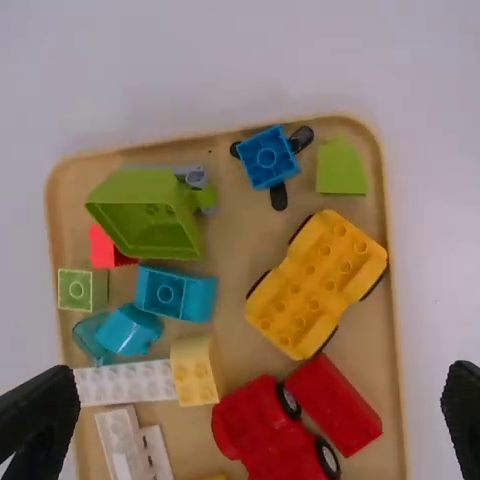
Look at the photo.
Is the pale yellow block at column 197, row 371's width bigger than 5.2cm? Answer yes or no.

No

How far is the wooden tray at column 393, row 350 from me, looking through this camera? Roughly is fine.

Around 27cm

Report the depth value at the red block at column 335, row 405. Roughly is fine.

Around 26cm

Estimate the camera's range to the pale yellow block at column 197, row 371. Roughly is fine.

Around 28cm

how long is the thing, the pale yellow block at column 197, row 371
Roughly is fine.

Around 5cm

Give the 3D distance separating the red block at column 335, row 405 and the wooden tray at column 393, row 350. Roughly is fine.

Around 5cm

